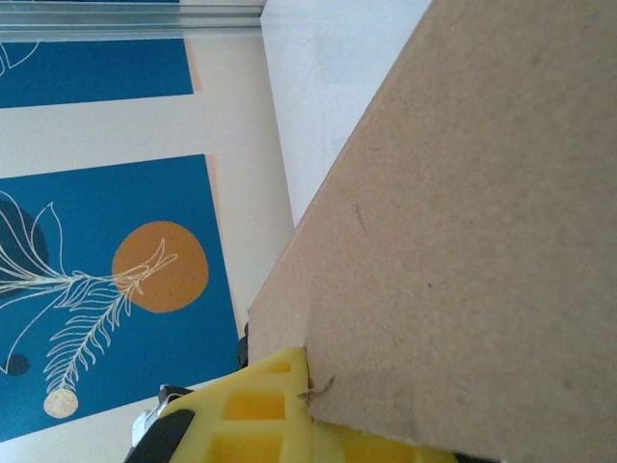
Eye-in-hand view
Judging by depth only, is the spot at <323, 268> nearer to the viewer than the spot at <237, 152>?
yes

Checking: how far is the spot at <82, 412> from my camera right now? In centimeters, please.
Close to 62.5 cm.

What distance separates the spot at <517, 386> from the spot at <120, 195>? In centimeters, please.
Approximately 69.6 cm.

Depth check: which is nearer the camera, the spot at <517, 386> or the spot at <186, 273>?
The spot at <517, 386> is nearer.

